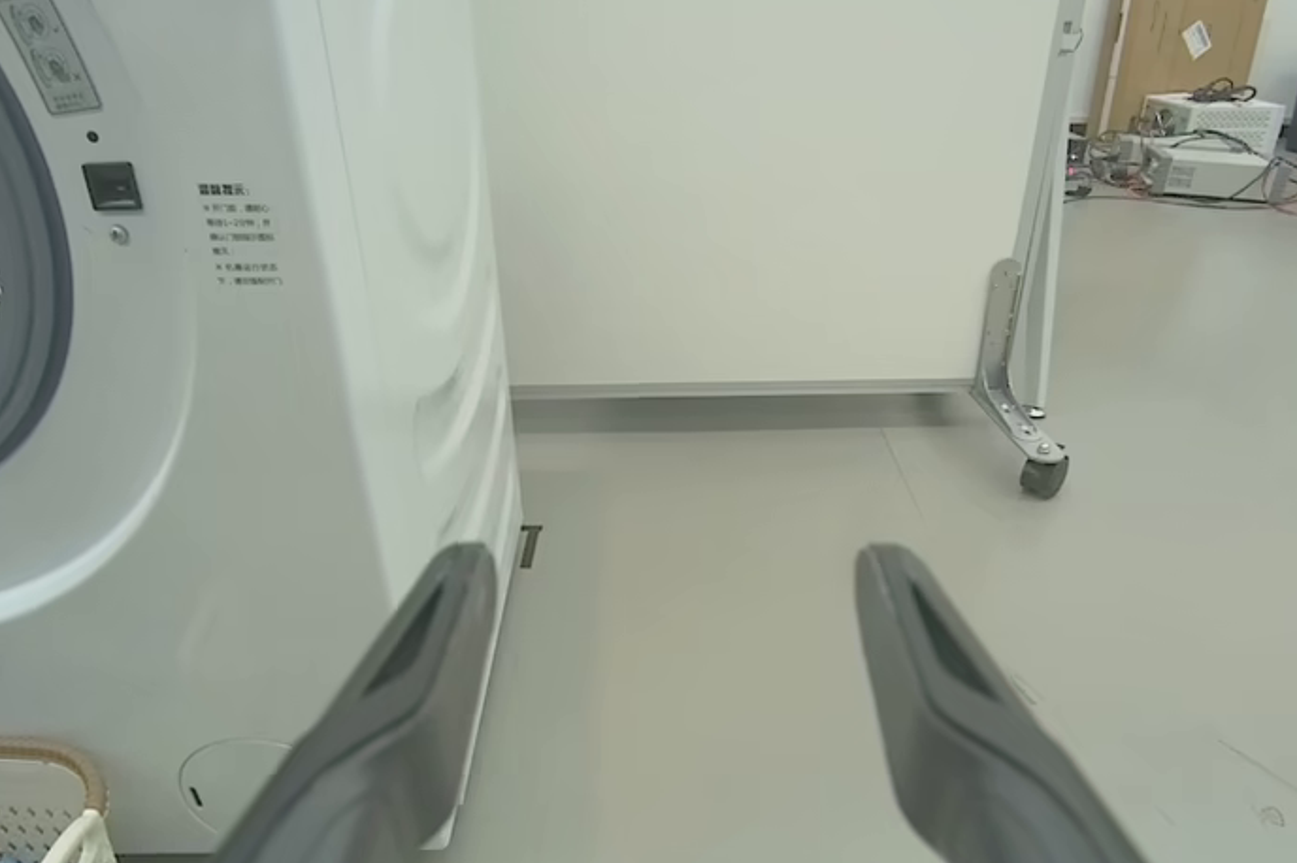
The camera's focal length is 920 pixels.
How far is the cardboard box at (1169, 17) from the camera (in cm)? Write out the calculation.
Real span ≈ 43.7 cm
Edge pixels: (1114, 7), (1261, 34)
Span in pixels = √((1261 − 1114)² + (34 − 7)²) = 149 px
Distance = focal length × real span ÷ span in pixels = 920 × 43.7 ÷ 149 = 269.8 cm
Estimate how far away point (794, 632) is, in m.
0.865
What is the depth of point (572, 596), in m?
0.919
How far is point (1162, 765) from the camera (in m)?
0.714
